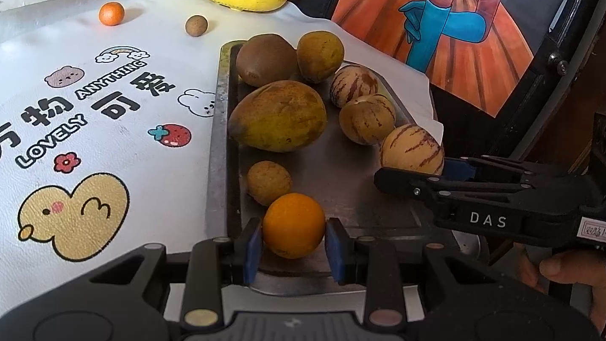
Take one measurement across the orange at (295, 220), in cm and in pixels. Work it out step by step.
Physical size ≈ 3.2 cm
Edge pixels: (281, 257), (306, 195)
Size in the image = √((306 - 281)² + (257 - 195)²) = 67 px
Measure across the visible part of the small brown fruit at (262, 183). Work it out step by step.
Physical size ≈ 2.6 cm
Edge pixels: (248, 193), (285, 169)
Size in the image = √((285 - 248)² + (193 - 169)²) = 44 px
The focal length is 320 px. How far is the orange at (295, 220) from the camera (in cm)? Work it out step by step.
Depth = focal length · physical size / size in the image = 320 · 3.2 / 67 = 15.3 cm
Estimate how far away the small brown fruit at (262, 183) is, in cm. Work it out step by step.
Depth = focal length · physical size / size in the image = 320 · 2.6 / 44 = 18.9 cm
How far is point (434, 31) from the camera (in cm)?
75.4
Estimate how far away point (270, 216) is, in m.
0.148
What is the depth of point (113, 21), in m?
0.310
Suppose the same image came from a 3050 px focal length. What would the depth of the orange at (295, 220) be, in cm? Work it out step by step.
Depth = focal length · physical size / size in the image = 3050 · 3.2 / 67 = 145.7 cm
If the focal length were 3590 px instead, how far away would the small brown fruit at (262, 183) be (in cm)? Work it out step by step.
Depth = focal length · physical size / size in the image = 3590 · 2.6 / 44 = 212.1 cm
